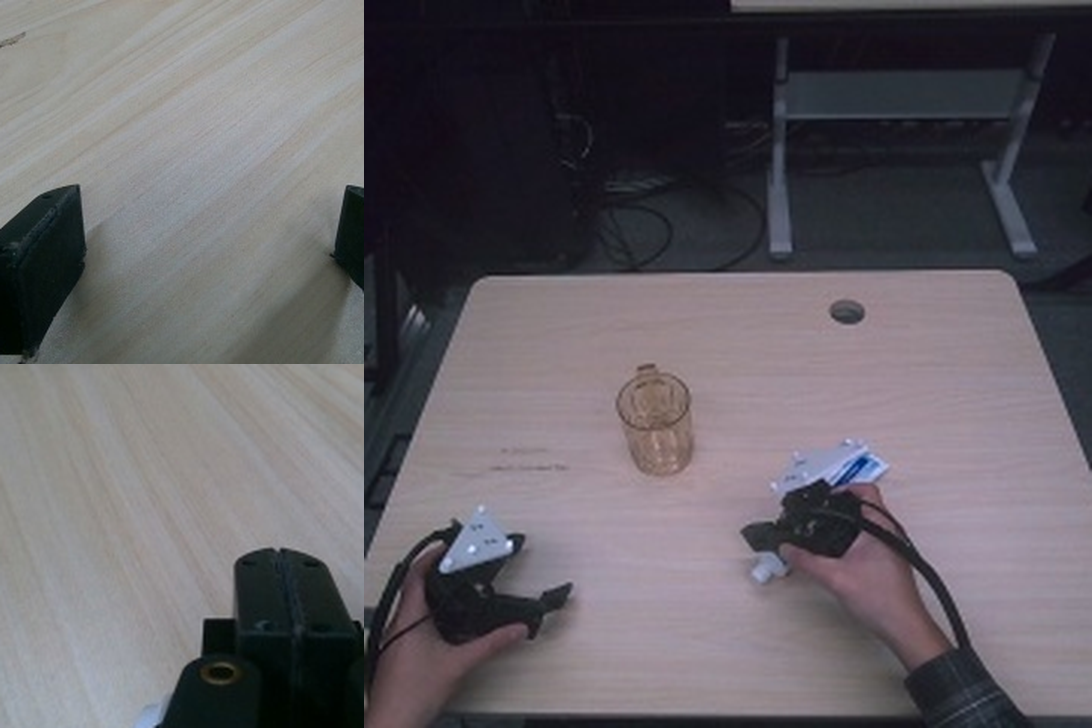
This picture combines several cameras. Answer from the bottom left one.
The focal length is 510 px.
1. Is point (33, 563) more than 0.1 metres from where the picture was taken? Write 1 for yes and 0 for no.
1
2. Please report the distance between the lens and point (117, 642). (Unit: metres)
0.147 metres
3. distance from camera to point (45, 433), in metres?
0.198 metres
4. which is nearer, point (155, 449) or point (187, 591)
point (187, 591)
